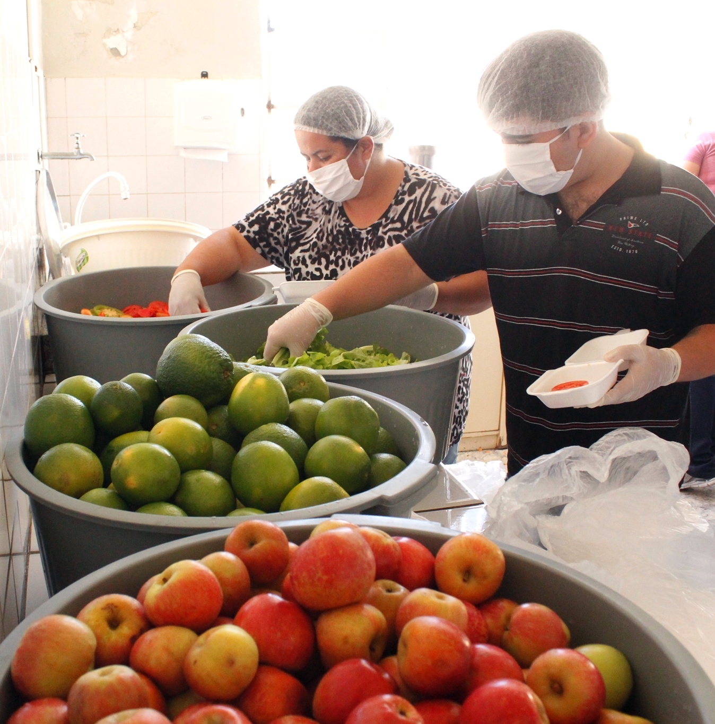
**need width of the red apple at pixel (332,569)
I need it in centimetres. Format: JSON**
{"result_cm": 6.9}

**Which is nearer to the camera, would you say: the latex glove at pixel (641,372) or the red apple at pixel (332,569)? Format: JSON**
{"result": "red apple"}

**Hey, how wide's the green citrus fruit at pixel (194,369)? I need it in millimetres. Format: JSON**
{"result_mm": 94}

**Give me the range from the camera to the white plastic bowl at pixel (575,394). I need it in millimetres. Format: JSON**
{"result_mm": 1410}

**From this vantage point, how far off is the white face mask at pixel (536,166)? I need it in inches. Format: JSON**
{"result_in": 64.2}

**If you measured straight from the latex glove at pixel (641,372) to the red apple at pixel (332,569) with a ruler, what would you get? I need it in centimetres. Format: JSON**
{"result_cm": 72.0}

